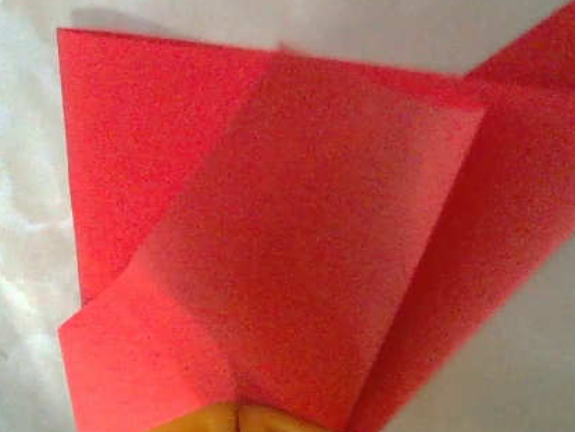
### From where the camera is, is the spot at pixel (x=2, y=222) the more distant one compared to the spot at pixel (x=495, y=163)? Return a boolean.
True

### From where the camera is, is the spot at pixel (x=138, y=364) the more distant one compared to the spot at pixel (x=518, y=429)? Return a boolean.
True

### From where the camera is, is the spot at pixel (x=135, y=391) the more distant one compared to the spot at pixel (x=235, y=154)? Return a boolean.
True

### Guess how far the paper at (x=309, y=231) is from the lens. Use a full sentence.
From the viewpoint of this photo, the paper at (x=309, y=231) is 6.9 centimeters away.

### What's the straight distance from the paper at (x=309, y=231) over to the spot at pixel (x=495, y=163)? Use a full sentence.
From the paper at (x=309, y=231) to the spot at pixel (x=495, y=163) it is 2.3 centimeters.

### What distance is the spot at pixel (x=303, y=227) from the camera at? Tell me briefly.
The spot at pixel (x=303, y=227) sits 6.9 centimeters from the camera.

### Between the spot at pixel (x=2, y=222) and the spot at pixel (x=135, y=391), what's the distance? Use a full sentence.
The segment joining the spot at pixel (x=2, y=222) and the spot at pixel (x=135, y=391) has a length of 5.3 centimeters.

